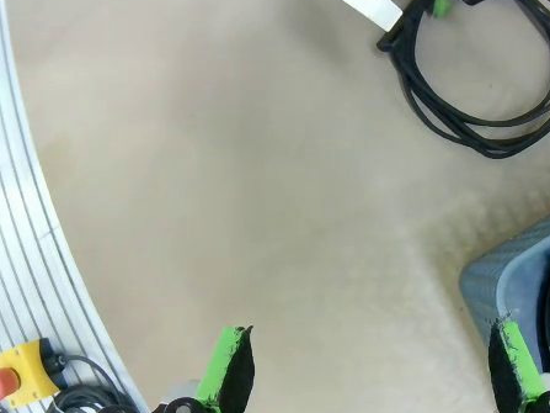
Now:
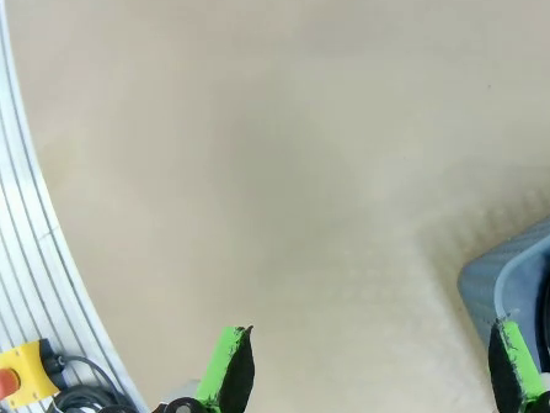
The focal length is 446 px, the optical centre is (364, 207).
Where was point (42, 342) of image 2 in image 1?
[42, 341]
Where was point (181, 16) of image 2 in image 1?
[182, 15]
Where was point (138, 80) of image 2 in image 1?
[139, 79]
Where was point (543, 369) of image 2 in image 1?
[544, 369]
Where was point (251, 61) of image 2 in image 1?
[252, 59]
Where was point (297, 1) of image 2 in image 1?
[298, 0]
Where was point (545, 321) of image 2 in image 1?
[547, 320]
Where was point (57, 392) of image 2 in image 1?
[57, 392]
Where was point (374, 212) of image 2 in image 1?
[375, 211]
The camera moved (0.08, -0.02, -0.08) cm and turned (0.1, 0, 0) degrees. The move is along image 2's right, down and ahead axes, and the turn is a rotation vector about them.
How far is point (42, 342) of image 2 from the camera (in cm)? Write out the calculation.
In image 1: (42, 341)
Lens distortion: too large to triangulate
Estimated depth ~ 45.2 cm
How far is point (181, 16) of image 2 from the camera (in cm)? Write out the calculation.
In image 1: (182, 15)
Lens distortion: too large to triangulate
Estimated depth ~ 35.7 cm
